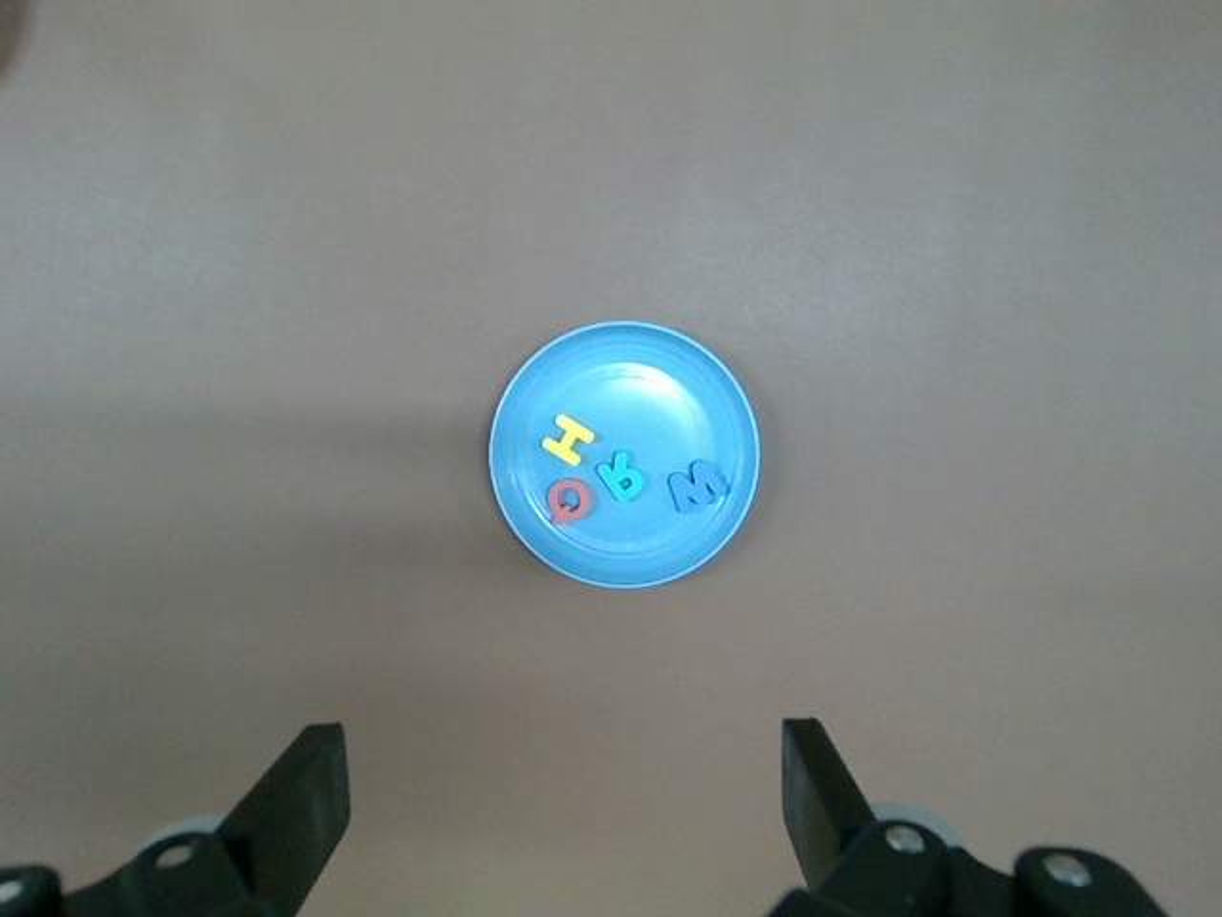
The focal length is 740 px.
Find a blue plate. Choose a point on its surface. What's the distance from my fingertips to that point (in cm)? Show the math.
Where the fingertips would meet: at (566, 730), depth ≈ 16.4 cm
Blue plate: at (625, 438), depth ≈ 56.0 cm
Forward = object depth − fingertip depth = 56.0 − 16.4 = 39.6 cm
Right of the fingertips ≈ 1.8 cm
Down from the fingertips ≈ -7.7 cm
Straight-line distance = √(forward² + right² + down²) = √(39.6² + 1.8² + (-7.7)²) = 40.4 cm
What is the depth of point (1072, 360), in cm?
54.2
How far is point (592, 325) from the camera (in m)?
0.554
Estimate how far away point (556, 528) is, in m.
0.567
